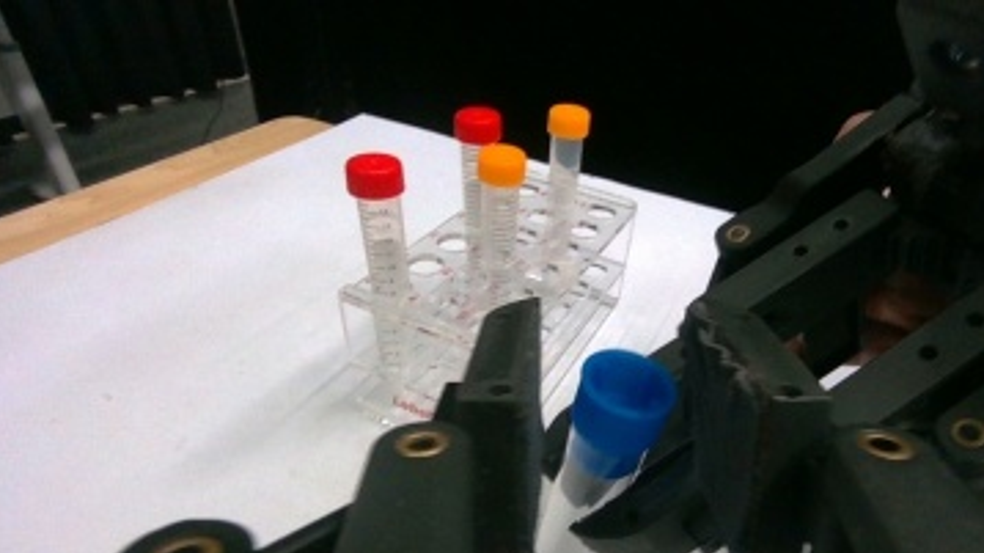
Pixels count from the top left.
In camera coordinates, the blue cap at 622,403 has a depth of 10 cm.
